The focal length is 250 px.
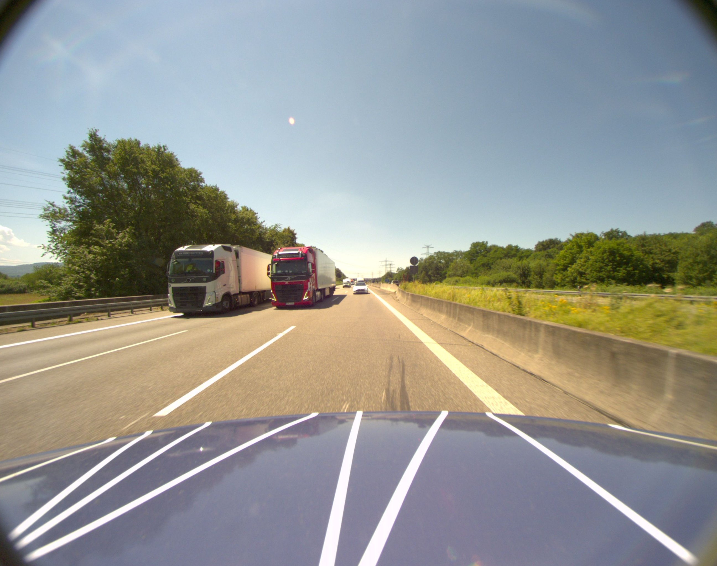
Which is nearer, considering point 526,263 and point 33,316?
point 33,316

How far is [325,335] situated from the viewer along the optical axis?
7717 millimetres

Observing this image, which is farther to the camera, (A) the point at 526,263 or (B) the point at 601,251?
(A) the point at 526,263

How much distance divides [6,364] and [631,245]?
221 ft

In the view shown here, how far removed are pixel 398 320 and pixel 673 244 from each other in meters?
54.7

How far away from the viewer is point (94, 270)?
61.2ft

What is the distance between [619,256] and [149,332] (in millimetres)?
56409

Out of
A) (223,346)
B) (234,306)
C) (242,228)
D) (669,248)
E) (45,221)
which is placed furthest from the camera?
(669,248)

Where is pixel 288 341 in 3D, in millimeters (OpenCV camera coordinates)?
(-2048, 1588, 7238)

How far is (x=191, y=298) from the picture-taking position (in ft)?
42.2

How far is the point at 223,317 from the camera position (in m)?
13.4

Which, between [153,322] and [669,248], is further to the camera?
[669,248]

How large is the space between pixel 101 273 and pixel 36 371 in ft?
58.4

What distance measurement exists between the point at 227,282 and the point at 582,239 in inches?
2312

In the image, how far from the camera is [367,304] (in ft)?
58.2

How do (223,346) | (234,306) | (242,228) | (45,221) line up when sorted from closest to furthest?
(223,346) → (234,306) → (45,221) → (242,228)

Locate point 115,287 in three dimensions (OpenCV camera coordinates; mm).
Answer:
(-17189, 96, 17716)

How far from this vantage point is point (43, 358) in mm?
6240

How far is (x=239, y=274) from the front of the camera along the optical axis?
15662 millimetres

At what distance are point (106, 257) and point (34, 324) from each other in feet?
33.1

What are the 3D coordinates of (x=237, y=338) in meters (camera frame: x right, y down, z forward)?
(-3.86, 1.65, 7.96)

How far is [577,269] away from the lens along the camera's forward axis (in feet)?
141

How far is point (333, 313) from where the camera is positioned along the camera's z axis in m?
13.0
